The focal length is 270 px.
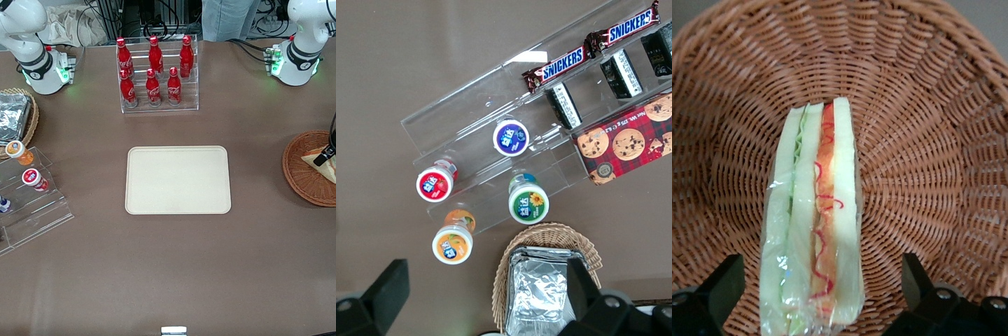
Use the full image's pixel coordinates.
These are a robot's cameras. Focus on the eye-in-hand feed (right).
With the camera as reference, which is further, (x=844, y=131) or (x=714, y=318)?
(x=844, y=131)

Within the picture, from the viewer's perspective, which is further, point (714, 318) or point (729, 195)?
point (729, 195)

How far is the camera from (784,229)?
144 millimetres

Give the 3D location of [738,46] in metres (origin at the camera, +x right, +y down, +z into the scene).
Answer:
(-0.070, -0.084, 0.194)

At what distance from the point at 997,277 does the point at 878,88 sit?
167 mm

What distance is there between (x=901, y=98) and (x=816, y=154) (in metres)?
0.09

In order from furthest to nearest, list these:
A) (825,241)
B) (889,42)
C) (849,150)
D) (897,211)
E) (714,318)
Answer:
(897,211), (889,42), (849,150), (825,241), (714,318)

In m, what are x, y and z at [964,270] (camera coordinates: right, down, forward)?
(0.100, 0.083, 0.210)

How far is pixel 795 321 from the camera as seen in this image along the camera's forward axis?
12.3 centimetres

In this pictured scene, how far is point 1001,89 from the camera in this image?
0.17 m

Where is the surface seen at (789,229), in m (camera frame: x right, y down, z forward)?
(-0.026, 0.032, 0.143)

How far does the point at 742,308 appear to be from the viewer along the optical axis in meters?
0.23

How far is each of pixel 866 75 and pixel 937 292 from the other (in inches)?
6.50

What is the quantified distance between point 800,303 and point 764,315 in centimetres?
1.9

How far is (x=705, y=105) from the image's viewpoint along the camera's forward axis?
0.701 feet

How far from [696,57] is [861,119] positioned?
12.1 centimetres

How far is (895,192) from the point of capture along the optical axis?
0.738 feet

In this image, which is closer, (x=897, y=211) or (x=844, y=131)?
(x=844, y=131)

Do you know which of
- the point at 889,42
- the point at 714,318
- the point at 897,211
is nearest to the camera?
the point at 714,318

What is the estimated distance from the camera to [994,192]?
0.20m

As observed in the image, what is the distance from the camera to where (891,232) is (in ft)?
0.76

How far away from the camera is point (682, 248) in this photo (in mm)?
220

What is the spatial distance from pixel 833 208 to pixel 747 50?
0.13m
